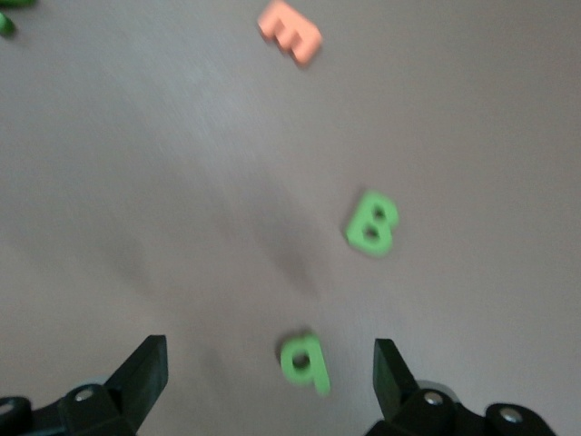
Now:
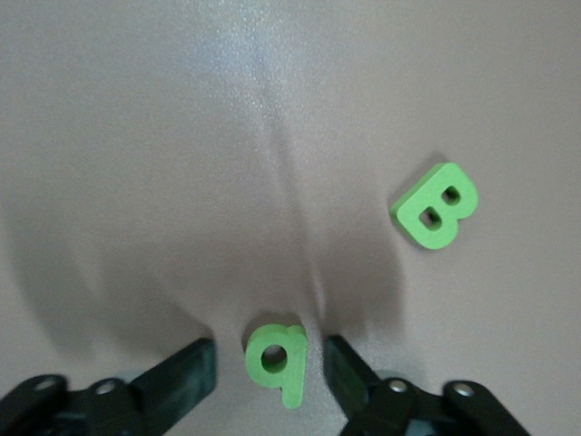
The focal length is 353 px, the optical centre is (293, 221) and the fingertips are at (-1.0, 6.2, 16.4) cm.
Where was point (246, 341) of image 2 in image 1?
[279, 355]
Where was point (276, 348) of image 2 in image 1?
[300, 352]
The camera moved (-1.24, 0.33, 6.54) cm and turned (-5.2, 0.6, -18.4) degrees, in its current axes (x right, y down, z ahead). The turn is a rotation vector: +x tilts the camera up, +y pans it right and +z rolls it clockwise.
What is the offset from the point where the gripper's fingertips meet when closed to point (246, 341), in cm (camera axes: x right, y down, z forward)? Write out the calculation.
In image 1: (279, 355)
Lens distortion: small
Corrected for the turn = (279, 355) rotated by (5.2, -0.6, 18.4) degrees = (240, 309)
Disparity in y = 309 - 341 = -32 px
Pixels from centre = 309 - 221 = 88 px
Depth = (focal length * move down - pixels from centre * move ahead) / disparity = (353 * 0.33 - 88 * 6.54) / (-32) = (116.49 - 575.52) / (-32) = -459.03 / (-32) = 14.3 cm
Right of the camera = (x - centre x) * depth / focal length = (246 - 293) * 14.3 / 353 = -1.9 cm
Down from the camera = (y - centre y) * depth / focal length = (341 - 221) * 14.3 / 353 = 4.9 cm
Offset = (right, down, depth) - fingertips = (-1.9, 4.9, 14.3) - (-1.0, 6.2, 16.4) = (-0.9, -1.3, -2.1) cm
Between the fingers? maybe
